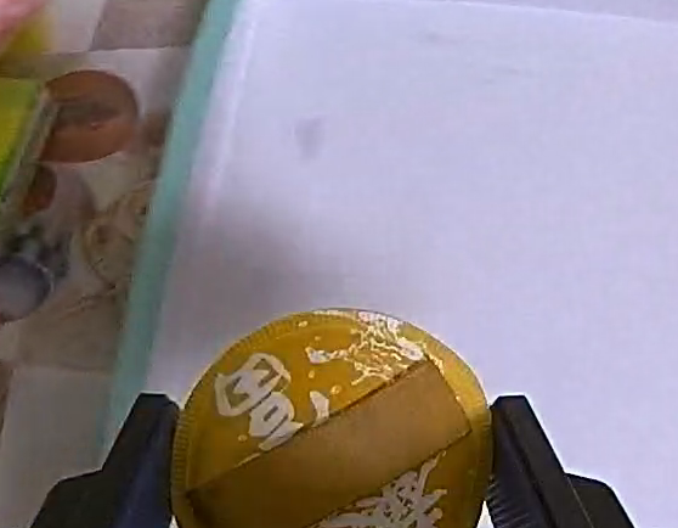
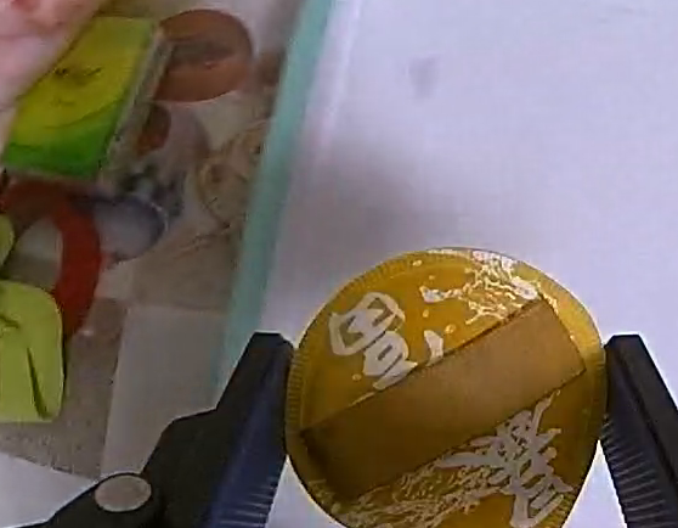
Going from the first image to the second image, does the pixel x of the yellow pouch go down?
no
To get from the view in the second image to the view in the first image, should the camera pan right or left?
right
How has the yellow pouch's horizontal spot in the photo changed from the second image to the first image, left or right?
left
